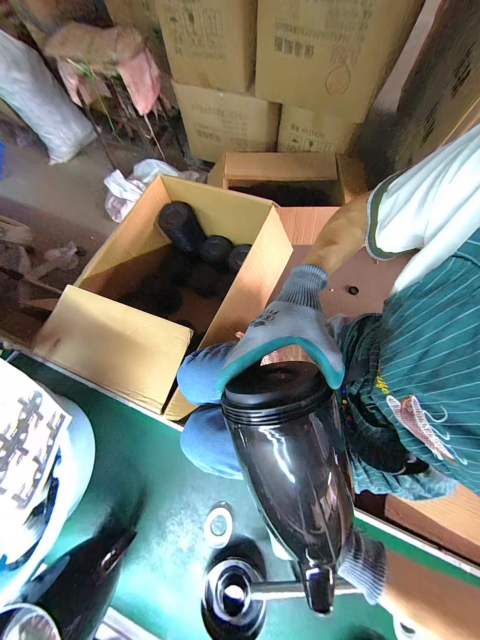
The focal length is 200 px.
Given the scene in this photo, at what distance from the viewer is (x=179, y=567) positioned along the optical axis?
40.6cm

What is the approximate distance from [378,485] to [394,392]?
8.52 inches

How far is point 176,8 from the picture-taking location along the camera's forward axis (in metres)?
0.915

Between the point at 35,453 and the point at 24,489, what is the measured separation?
0.227 ft

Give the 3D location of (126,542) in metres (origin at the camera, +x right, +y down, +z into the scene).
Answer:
(-0.202, 0.397, 0.364)

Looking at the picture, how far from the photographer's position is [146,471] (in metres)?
0.465

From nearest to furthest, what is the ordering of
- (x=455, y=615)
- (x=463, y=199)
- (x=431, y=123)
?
(x=463, y=199) → (x=455, y=615) → (x=431, y=123)

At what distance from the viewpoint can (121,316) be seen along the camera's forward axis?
53.3 cm

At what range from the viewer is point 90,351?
0.518 m

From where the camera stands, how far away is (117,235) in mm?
686

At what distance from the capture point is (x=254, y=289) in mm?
636

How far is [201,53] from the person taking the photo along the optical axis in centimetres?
107.9

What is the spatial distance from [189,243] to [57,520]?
830mm

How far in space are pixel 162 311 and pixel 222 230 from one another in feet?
1.341

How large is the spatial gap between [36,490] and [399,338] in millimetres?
671

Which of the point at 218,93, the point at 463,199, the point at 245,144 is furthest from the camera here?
the point at 245,144

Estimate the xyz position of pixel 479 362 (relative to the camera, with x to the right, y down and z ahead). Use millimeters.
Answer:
(206, 37, 176)

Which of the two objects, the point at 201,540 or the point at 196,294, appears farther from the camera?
the point at 196,294

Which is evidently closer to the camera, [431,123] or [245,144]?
[431,123]

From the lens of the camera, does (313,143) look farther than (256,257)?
Yes

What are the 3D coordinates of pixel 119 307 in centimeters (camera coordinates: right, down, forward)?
(-31.8, -3.4, 53.8)

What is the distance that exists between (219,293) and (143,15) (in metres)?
2.014

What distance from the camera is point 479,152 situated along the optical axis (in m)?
0.161
